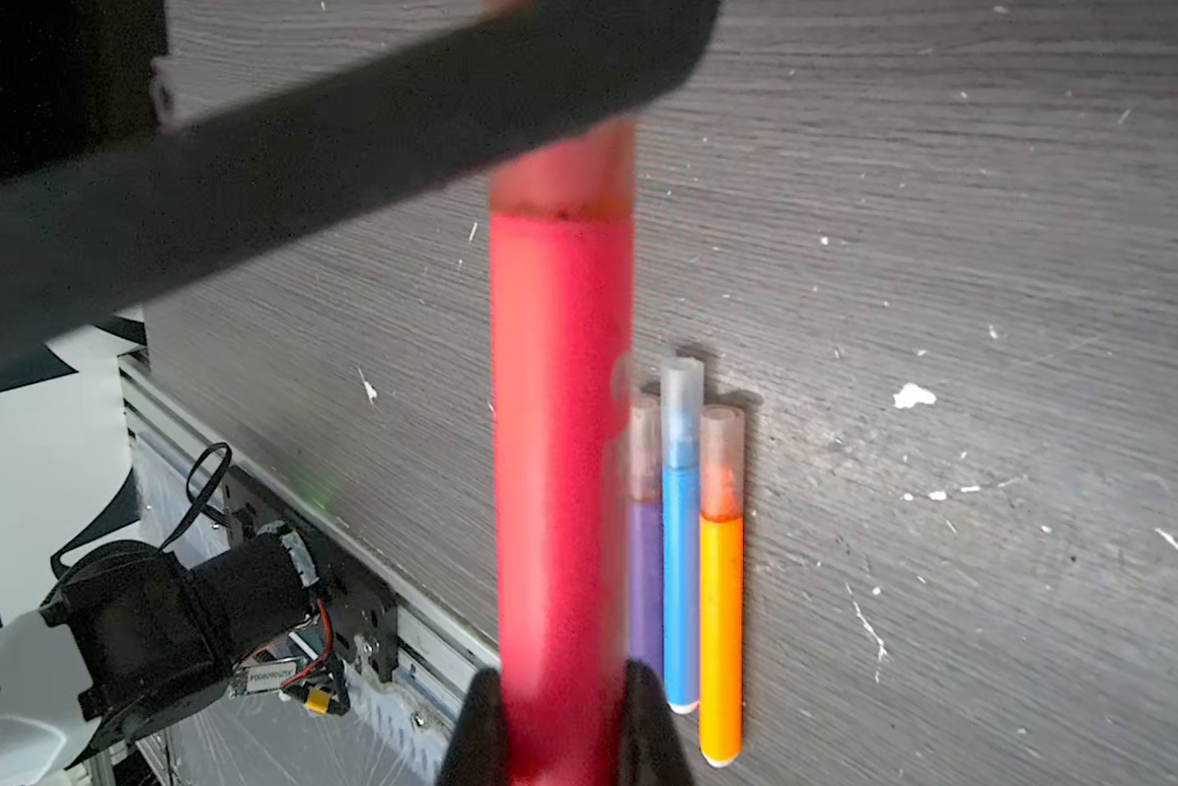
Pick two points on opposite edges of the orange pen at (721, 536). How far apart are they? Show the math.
Physical size ≈ 13.4 cm
Opposite edges: (721, 766), (722, 405)
Size in pixels = √((722 - 721)² + (766 - 405)²) = 361 px
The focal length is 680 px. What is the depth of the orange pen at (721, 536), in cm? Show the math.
Distance from the camera = focal length × physical size / size in pixels = 680 × 13.4 / 361 = 25.2 cm
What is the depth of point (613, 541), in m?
0.073
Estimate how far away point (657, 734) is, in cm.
7.8
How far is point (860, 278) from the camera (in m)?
0.205
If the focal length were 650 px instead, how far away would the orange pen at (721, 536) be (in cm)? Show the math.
Distance from the camera = focal length × physical size / size in pixels = 650 × 13.4 / 361 = 24.1 cm
